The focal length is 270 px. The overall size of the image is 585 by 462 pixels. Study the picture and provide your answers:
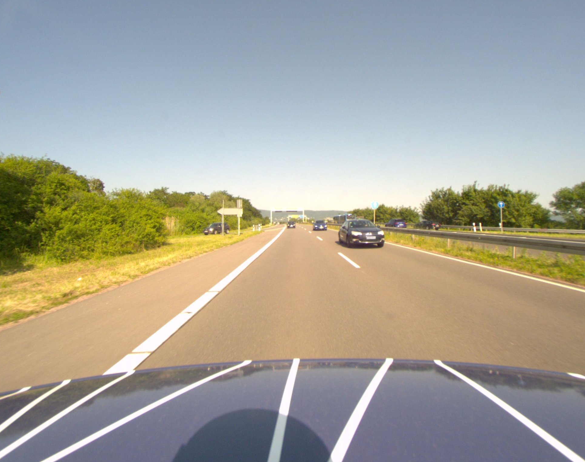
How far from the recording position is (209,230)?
3693 cm

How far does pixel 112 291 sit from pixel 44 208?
981 centimetres

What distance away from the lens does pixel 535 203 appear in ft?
131

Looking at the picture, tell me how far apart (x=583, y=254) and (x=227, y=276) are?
925 cm

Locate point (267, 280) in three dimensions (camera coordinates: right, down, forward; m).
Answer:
(-0.69, 1.36, 7.72)

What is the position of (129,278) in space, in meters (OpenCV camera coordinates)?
(-5.10, 1.47, 8.77)

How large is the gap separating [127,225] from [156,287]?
9799mm

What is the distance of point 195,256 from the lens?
43.7 ft

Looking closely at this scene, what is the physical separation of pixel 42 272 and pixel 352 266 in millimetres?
12130

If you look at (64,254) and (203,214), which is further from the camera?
(203,214)

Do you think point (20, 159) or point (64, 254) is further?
point (20, 159)

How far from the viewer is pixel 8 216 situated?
12363 millimetres

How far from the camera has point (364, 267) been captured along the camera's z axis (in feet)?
30.2

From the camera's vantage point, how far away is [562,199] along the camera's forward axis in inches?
1288

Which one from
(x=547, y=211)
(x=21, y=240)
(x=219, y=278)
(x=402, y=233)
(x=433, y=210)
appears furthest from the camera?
(x=433, y=210)

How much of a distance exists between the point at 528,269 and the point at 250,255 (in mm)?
10518

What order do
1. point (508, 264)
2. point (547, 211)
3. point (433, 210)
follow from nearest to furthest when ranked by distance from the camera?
point (508, 264) → point (547, 211) → point (433, 210)

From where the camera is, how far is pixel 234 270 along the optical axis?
9.35 meters

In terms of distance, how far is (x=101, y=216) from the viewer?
14.7 metres

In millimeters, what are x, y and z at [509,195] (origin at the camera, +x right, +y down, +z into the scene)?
(31085, -5131, 38615)

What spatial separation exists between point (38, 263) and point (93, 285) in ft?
20.4

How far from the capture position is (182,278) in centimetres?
837

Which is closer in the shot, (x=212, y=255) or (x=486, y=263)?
(x=486, y=263)
